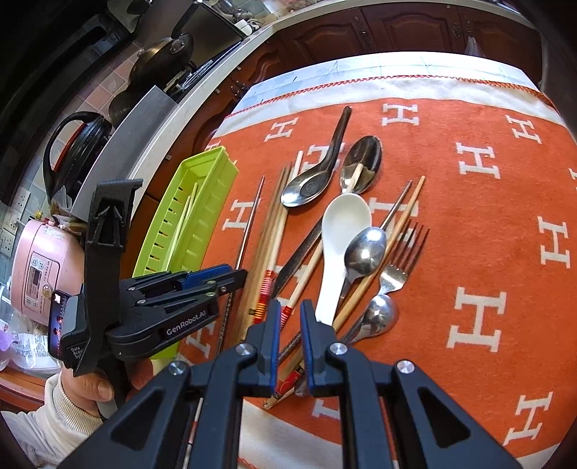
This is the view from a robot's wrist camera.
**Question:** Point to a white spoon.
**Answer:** (343,238)

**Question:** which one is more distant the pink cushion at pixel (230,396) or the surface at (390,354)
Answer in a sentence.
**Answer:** I don't see the pink cushion anywhere in the frame.

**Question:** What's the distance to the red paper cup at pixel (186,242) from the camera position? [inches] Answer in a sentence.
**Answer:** I can't answer that: there isn't a red paper cup in the photo.

